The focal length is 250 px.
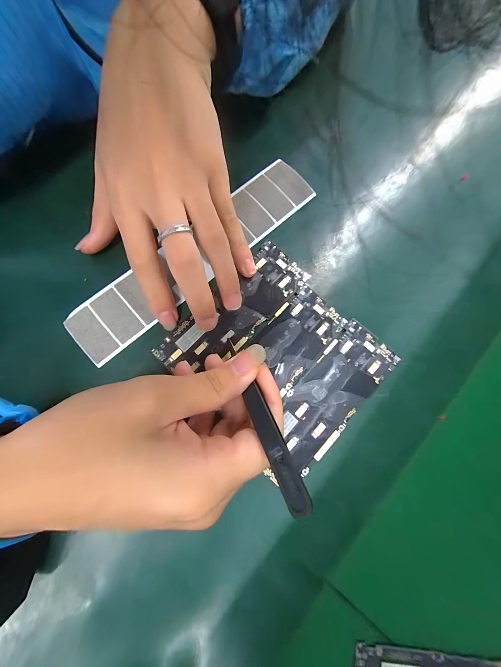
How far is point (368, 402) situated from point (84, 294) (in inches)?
8.90

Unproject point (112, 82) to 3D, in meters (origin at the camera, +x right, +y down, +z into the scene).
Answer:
(-0.079, -0.144, 0.146)

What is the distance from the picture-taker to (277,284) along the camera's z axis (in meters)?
0.20

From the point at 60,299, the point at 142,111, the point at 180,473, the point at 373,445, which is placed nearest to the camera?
the point at 180,473

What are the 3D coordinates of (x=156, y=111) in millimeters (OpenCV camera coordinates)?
(-55, -129, 148)

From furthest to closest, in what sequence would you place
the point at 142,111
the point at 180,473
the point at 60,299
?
the point at 60,299, the point at 142,111, the point at 180,473

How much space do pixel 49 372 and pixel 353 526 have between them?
230mm

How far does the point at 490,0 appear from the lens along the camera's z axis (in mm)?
254

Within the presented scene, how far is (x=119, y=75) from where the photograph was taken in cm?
14.4

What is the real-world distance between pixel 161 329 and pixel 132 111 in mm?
131

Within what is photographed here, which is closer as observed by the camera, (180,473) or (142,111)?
(180,473)

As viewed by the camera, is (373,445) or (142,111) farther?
(373,445)

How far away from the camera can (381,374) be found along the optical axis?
0.595 ft

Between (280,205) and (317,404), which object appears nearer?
(317,404)

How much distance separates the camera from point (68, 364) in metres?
0.18

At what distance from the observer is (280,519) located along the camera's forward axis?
0.17 metres

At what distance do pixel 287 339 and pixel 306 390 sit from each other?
1.55 inches

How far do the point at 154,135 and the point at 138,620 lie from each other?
0.950 ft

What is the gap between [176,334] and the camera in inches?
7.36

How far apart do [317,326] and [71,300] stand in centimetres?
19.1

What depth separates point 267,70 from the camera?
0.651 feet

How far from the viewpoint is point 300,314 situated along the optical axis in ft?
0.63

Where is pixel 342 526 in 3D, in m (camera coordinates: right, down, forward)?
(0.059, 0.123, 0.162)
